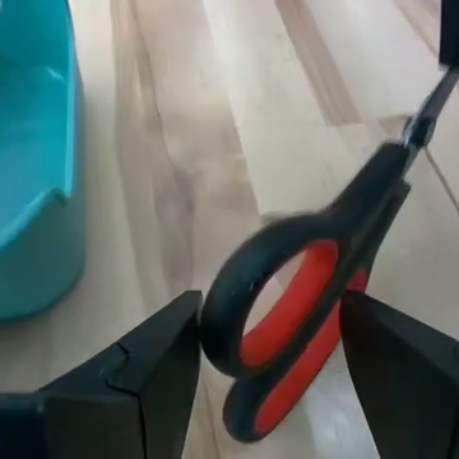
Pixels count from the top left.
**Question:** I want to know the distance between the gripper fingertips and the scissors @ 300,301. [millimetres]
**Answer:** 7 millimetres

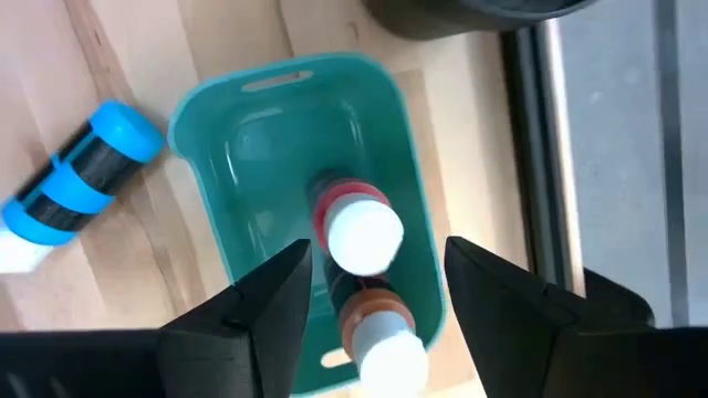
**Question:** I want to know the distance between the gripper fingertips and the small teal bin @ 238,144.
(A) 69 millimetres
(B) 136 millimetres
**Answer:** B

